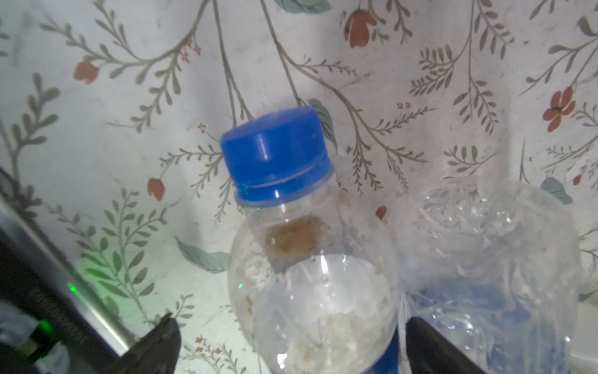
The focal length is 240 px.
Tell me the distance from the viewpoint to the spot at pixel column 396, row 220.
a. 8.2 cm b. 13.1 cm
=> b. 13.1 cm
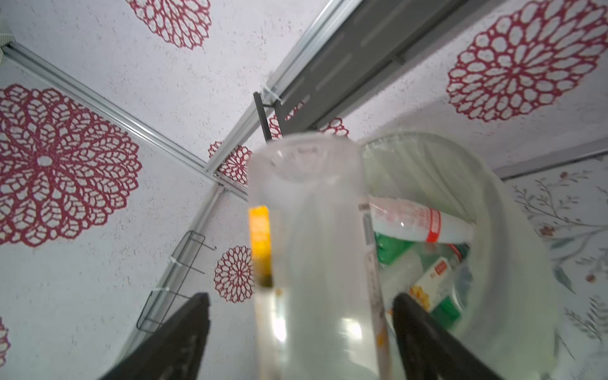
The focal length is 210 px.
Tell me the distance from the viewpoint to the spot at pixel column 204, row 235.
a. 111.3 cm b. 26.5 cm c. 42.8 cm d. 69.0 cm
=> d. 69.0 cm
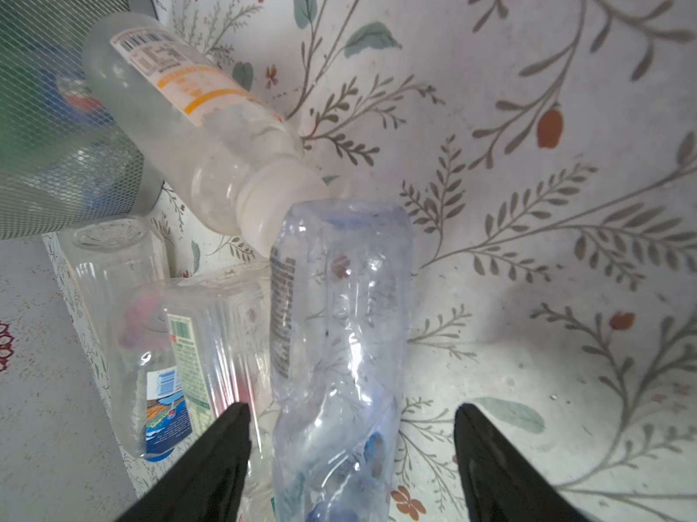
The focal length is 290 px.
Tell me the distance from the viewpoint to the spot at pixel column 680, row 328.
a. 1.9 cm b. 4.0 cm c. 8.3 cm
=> c. 8.3 cm
